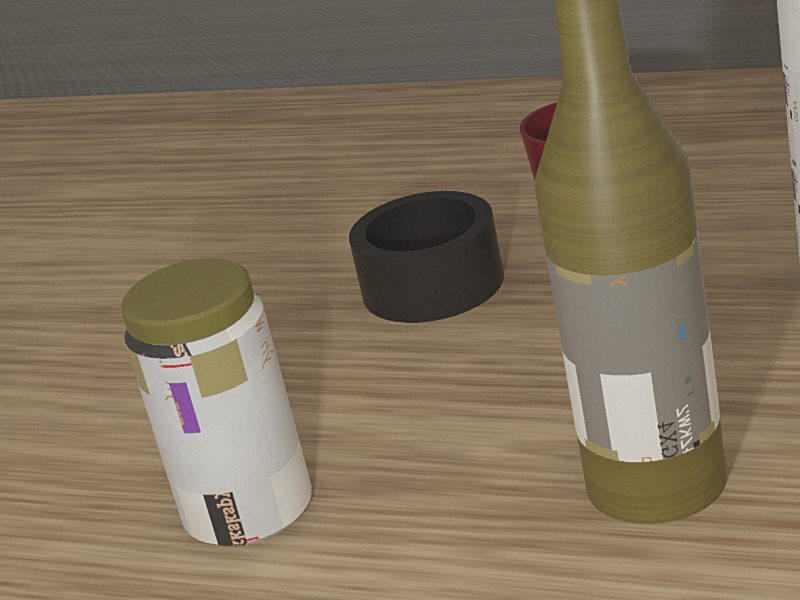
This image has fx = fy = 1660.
When you look at this photo, can you tell me which of the two, the jar at pixel (x=216, y=401) or point (x=402, y=230), is positioned farther away from the camera that took it? Reply in plain English.
Farther: point (x=402, y=230)
What's the as-the-crow-flies distance from point (x=218, y=400) to the jar at pixel (x=216, y=401)? Reply in plain English.
Looks like 0.1 centimetres.
Give the depth of point (x=687, y=272) relative to the camera. Reply in plain English.
80.7 centimetres or so.
what depth is point (x=480, y=179) at
Reply in plain English.
127.7 centimetres from the camera.
Please compare point (x=670, y=177) and point (x=3, y=500) and say which is nearer to the camera. Reply in plain English.
Pretty sure it's point (x=670, y=177).
distance camera point (x=218, y=400)
Reply in plain English.
Around 86.8 centimetres.
